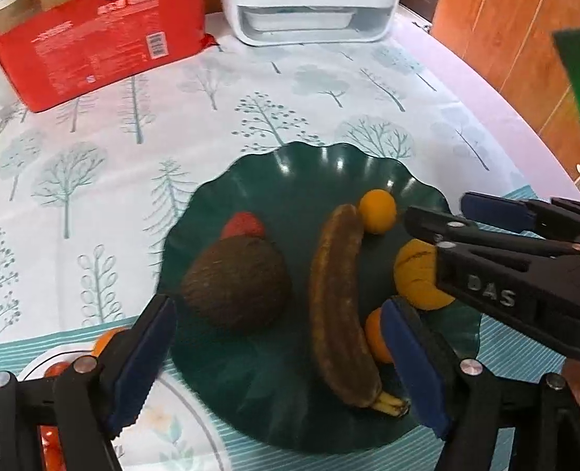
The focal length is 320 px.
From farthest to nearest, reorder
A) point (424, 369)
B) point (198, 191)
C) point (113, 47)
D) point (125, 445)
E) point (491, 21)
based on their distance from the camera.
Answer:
point (491, 21)
point (113, 47)
point (198, 191)
point (125, 445)
point (424, 369)

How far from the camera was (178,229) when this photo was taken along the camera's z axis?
0.227m

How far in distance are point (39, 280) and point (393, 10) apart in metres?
0.556

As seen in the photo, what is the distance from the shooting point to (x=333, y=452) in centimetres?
15.9

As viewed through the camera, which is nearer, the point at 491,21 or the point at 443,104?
the point at 443,104

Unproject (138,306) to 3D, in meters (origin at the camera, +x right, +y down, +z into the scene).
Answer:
(-0.114, 0.055, 0.221)

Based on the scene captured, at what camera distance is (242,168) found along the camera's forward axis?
0.258 m

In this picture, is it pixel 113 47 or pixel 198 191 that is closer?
pixel 198 191

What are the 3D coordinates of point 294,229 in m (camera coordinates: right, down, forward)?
(0.004, -0.004, 0.252)

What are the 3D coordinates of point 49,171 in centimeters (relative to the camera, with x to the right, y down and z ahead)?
(-26.3, -6.6, 27.8)

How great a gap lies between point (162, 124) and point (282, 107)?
0.134 metres

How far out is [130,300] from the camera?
0.223 m

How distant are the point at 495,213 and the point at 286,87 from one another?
27.7 cm

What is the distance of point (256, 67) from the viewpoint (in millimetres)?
374

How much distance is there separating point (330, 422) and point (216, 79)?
14.90 inches

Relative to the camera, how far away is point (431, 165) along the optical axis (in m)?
0.307

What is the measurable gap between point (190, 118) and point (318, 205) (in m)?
0.175

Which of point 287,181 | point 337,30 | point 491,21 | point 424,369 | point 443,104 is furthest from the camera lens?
point 491,21

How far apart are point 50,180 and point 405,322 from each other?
352mm

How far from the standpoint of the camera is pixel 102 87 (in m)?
0.352

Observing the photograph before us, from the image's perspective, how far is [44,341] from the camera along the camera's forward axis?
197mm

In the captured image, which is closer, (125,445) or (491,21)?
(125,445)

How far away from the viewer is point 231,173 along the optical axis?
254 mm
